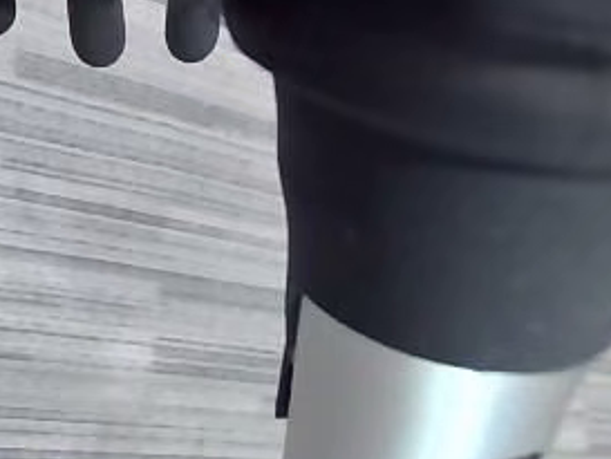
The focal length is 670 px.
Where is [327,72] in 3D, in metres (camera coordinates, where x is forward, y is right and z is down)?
(0.057, 0.002, -0.013)

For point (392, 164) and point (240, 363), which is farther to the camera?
point (240, 363)

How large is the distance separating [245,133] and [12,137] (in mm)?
245

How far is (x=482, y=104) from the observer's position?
53 millimetres

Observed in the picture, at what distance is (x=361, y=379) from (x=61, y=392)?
579 millimetres

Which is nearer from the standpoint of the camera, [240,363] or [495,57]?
[495,57]

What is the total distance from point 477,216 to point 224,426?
2.160 ft

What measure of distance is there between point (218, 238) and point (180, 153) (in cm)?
9.5

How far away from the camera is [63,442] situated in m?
0.59

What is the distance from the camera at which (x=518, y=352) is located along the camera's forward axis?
0.07 m

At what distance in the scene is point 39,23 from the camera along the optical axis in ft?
1.95

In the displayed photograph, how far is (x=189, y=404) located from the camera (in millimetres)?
661

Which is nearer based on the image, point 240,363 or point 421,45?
point 421,45

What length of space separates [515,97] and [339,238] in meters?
0.02

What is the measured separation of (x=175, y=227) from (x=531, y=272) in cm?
61.7

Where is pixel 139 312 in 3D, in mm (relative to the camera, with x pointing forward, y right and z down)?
(637, -158, 77)

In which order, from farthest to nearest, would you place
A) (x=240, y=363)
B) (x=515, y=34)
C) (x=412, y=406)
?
(x=240, y=363), (x=412, y=406), (x=515, y=34)

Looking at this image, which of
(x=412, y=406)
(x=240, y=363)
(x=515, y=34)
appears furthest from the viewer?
(x=240, y=363)

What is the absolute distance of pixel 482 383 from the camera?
0.230ft

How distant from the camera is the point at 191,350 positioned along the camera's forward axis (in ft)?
2.18

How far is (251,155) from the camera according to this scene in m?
0.72

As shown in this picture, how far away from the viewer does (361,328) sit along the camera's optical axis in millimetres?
70

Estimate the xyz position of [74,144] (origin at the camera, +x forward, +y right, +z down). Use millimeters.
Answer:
(607, -217, -79)
